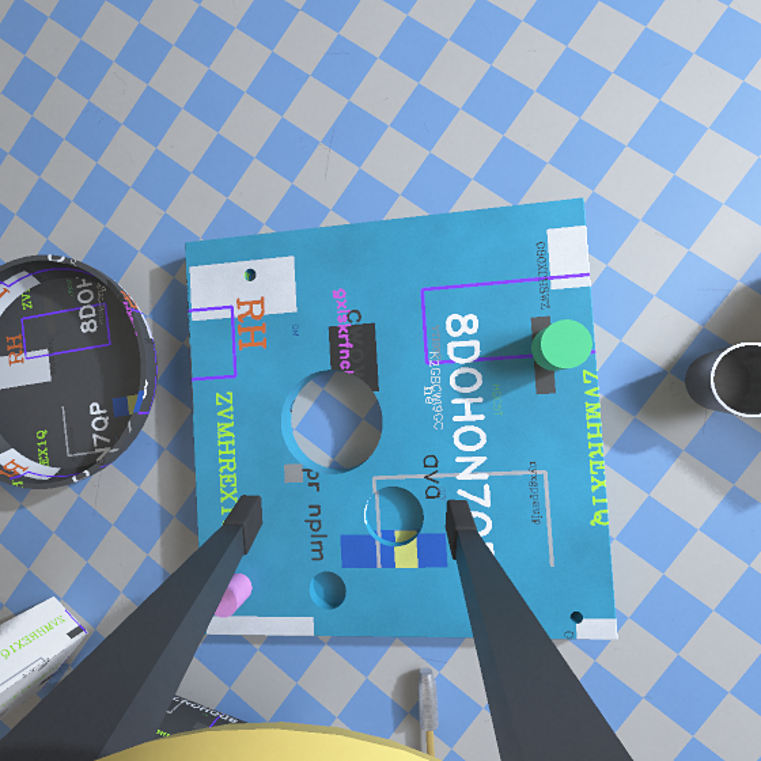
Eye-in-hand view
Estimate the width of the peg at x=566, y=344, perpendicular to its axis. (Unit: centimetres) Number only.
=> 2.1
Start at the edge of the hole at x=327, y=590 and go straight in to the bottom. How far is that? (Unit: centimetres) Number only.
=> 0.7
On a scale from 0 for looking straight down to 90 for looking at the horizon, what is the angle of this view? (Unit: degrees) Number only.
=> 8
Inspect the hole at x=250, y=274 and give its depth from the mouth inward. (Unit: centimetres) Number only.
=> 0.8
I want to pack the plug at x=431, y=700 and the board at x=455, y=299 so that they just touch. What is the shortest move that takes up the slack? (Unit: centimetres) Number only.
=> 2.3
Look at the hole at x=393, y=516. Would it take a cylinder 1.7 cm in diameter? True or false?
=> true
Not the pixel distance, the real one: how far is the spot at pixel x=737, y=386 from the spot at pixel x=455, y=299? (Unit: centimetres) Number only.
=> 14.2
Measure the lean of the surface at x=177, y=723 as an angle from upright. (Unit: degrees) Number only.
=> 1
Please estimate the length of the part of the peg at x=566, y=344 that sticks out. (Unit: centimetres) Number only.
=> 2.1
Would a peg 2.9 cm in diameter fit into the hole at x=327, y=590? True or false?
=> false
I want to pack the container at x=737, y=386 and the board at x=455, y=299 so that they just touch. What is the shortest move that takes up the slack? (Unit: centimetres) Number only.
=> 4.4
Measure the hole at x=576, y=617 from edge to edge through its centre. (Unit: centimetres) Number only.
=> 0.6
